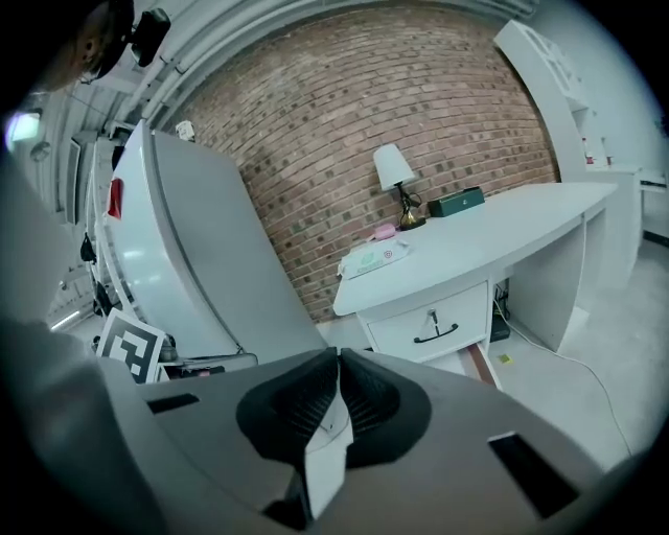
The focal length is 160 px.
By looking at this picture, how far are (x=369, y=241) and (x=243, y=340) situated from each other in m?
0.743

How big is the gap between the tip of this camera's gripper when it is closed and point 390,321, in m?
0.305

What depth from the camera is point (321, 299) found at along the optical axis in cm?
103.3

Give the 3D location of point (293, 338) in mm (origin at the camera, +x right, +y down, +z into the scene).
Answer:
(-208, 355, 752)

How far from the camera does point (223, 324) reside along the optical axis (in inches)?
16.75

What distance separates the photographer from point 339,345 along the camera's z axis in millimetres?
1079

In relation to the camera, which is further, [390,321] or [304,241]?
[304,241]

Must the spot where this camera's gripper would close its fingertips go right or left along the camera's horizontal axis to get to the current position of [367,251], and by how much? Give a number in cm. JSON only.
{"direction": "right", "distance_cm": 9.6}

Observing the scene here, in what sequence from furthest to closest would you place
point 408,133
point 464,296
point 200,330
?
point 408,133 → point 200,330 → point 464,296

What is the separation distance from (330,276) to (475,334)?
772 mm

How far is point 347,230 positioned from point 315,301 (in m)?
0.509

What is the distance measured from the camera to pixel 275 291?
77.0cm

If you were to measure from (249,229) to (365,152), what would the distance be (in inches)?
29.01

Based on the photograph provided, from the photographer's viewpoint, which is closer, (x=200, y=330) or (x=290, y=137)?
(x=200, y=330)

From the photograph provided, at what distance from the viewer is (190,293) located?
356 millimetres

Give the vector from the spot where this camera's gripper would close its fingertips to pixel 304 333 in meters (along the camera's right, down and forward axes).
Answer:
(-0.163, 0.327, 0.760)

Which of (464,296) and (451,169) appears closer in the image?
(464,296)

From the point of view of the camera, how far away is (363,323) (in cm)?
37.3

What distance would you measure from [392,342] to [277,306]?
1.817 ft

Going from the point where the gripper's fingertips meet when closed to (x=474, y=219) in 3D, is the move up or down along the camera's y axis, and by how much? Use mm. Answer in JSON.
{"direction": "up", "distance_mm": 225}

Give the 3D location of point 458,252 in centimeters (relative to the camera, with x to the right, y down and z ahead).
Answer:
(28.5, -3.6, 30.9)

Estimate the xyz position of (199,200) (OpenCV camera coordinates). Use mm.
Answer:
(-518, -261, 471)

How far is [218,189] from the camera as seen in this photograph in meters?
0.590

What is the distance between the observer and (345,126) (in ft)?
2.305

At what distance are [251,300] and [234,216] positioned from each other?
1.311 ft

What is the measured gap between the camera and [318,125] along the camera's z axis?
0.714 metres

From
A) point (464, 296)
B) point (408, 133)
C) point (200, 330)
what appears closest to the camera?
point (464, 296)
